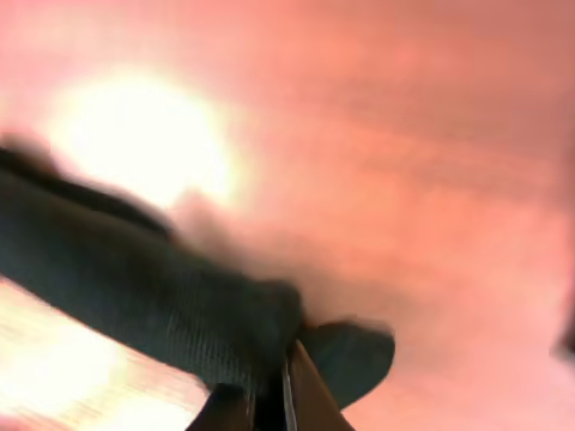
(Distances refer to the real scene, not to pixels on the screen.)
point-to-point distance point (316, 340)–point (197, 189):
7.8 inches.
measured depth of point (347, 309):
14.4 inches.
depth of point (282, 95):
16.2 inches.
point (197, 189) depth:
16.4 inches.
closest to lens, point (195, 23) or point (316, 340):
Point (316, 340).
